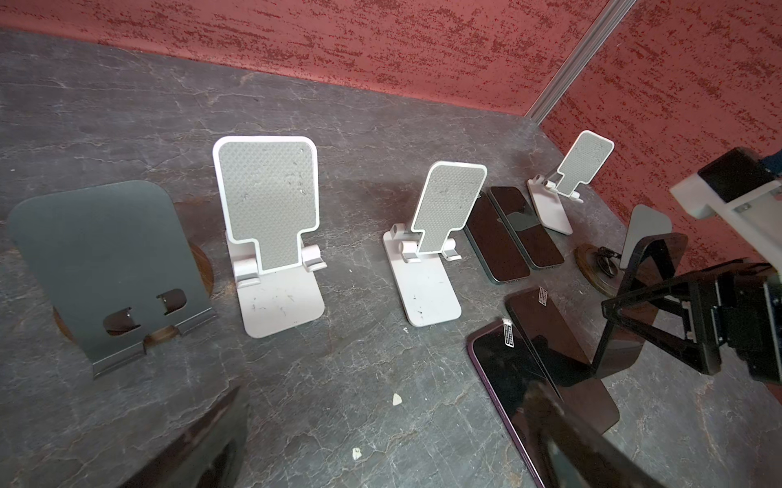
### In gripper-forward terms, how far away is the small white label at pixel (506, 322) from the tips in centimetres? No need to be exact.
Approx. 18cm.

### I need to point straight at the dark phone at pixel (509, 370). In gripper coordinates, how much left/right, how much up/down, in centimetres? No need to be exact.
13cm right; 15cm down.

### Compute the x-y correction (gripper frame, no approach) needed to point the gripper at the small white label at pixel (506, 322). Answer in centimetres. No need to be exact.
14cm right; 13cm down.

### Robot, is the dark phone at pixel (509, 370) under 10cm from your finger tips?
nope

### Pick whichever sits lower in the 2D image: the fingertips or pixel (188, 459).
Pixel (188, 459).

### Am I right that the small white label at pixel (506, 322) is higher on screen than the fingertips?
Yep.

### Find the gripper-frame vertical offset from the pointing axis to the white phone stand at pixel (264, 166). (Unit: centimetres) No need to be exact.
5cm up.

